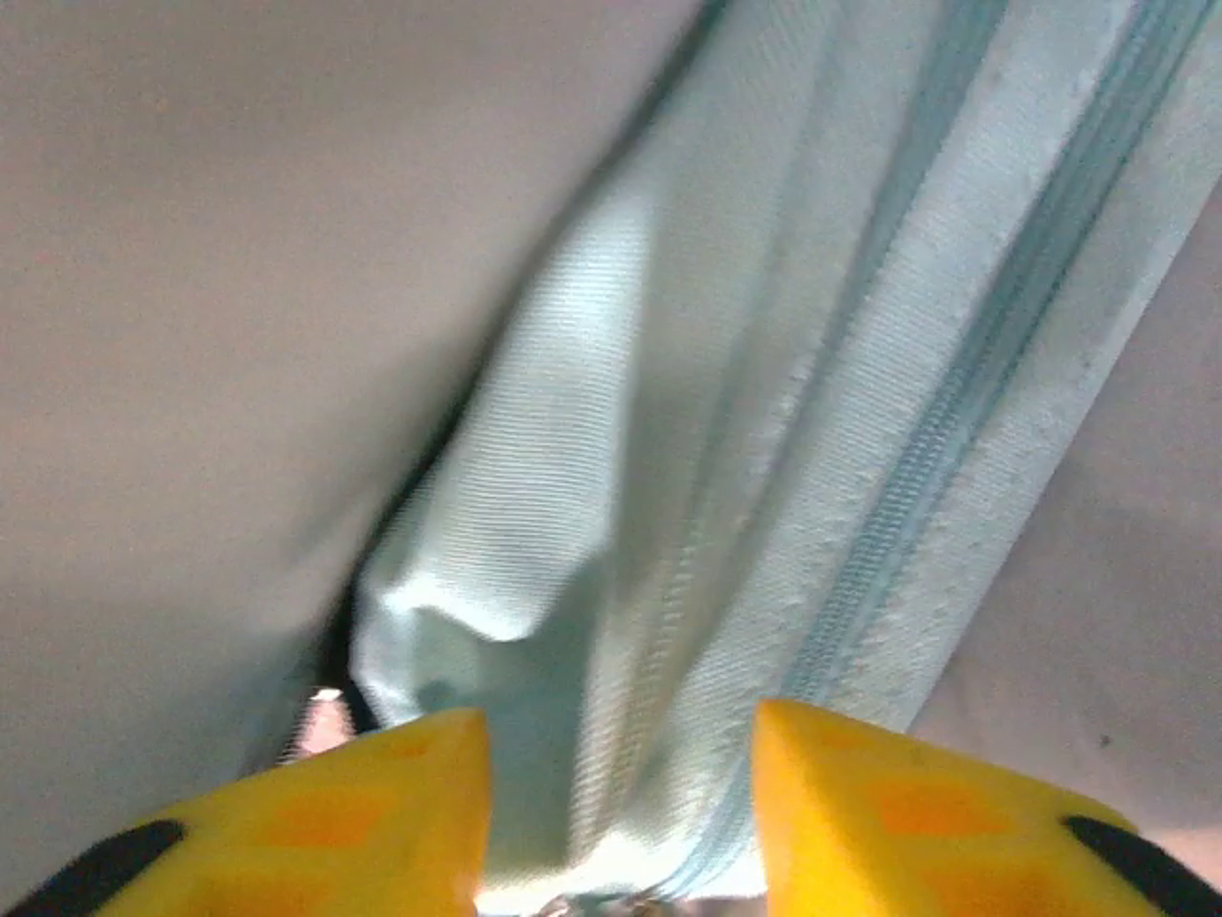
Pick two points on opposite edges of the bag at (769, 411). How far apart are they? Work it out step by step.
True size ≈ 8.2 cm
Opposite edges: (531, 276), (1007, 547)
Size in pixels = √((1007 - 531)² + (547 - 276)²) = 548 px
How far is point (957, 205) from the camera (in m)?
0.096
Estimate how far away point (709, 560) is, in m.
0.111
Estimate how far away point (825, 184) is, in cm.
9.7
